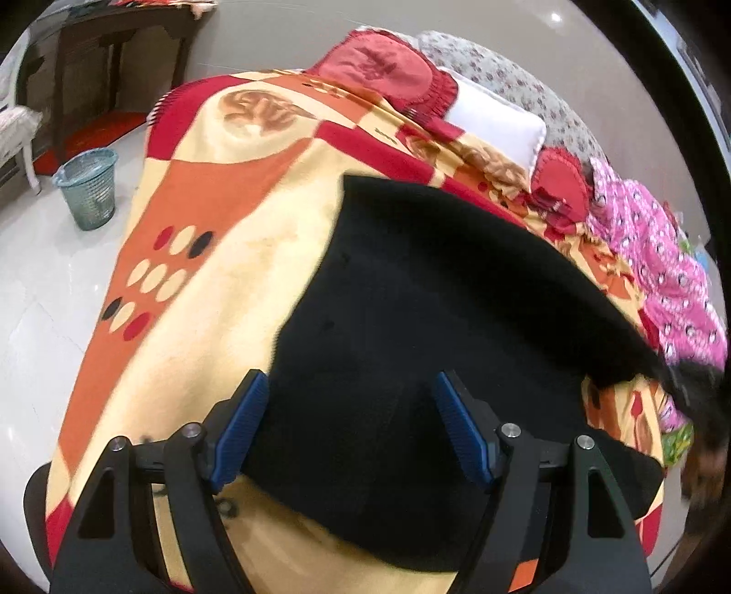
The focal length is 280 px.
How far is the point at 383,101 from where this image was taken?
1.894ft

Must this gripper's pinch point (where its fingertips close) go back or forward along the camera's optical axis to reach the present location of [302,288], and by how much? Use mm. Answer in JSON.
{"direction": "forward", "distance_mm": 47}

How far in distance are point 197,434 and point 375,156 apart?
0.26 m

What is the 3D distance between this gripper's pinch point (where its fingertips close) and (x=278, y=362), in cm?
3.5

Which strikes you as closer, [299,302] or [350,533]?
[350,533]

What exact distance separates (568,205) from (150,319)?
100.0 centimetres

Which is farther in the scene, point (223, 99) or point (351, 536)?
point (223, 99)

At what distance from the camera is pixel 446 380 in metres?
0.10

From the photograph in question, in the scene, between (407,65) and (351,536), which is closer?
(351,536)

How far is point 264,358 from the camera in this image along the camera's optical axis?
141mm

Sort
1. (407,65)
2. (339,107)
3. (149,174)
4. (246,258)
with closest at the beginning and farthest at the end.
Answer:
1. (246,258)
2. (149,174)
3. (339,107)
4. (407,65)

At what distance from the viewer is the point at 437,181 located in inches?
10.13

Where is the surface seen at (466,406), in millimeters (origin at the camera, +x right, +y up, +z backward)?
(39, -37, -86)

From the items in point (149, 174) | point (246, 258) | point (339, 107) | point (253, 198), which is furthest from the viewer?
point (339, 107)

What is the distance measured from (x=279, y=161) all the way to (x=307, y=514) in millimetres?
271

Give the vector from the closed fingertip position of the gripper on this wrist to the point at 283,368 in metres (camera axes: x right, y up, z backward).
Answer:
(-0.032, 0.002, 0.003)

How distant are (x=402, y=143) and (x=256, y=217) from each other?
49.9cm

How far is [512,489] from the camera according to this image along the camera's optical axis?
4.8cm

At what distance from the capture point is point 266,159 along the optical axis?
0.885ft

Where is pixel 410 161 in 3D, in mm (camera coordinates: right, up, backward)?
(59, 137, -254)

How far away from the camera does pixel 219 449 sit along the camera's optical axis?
63mm

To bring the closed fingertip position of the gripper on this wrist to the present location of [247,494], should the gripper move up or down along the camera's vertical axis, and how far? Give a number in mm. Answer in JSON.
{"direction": "down", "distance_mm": 52}

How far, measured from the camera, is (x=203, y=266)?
159mm

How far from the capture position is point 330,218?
22.4cm

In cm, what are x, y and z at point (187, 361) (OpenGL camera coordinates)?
(-8.2, -3.1, -12.2)

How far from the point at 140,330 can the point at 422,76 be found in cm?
84.4

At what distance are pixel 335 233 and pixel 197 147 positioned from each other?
11.40 inches
